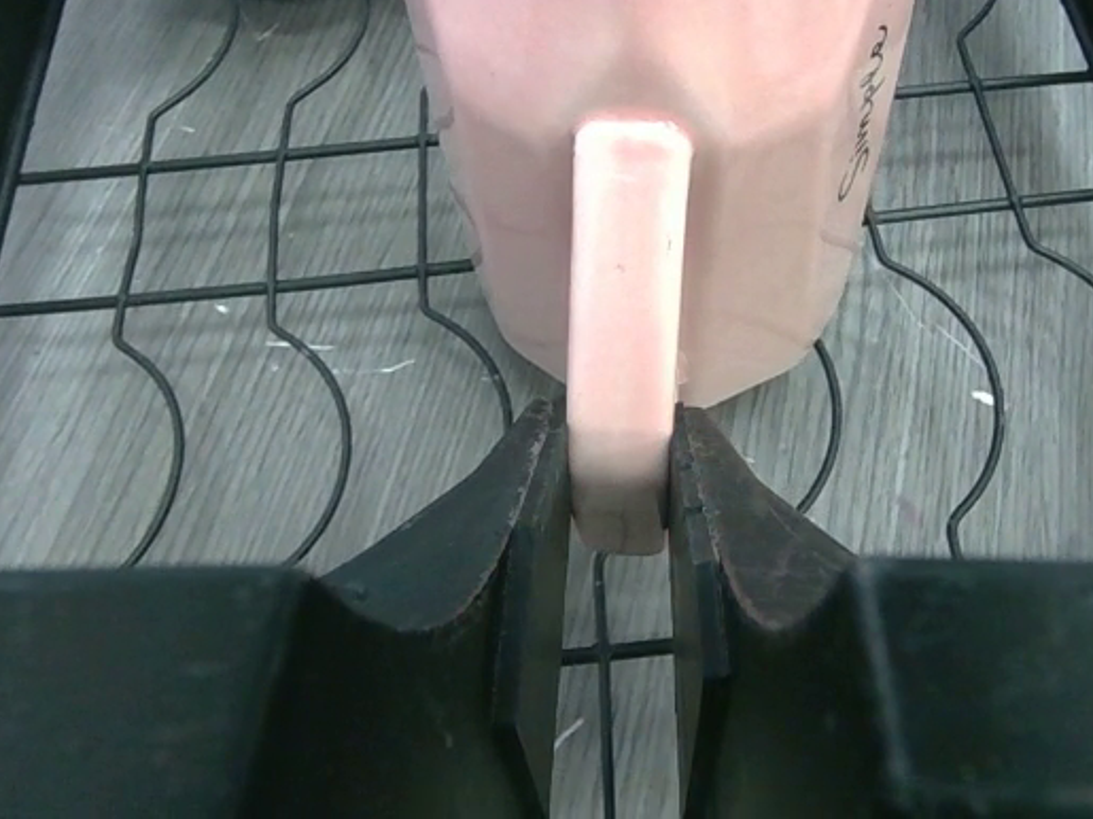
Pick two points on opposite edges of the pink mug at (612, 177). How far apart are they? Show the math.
Actual size ≈ 6.7 cm
Edge pixels: (453, 177), (871, 177)
Apparent size = 871 - 453 = 418 px
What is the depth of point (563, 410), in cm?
13.6
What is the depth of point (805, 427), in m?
0.22
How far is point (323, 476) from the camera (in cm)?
21.4
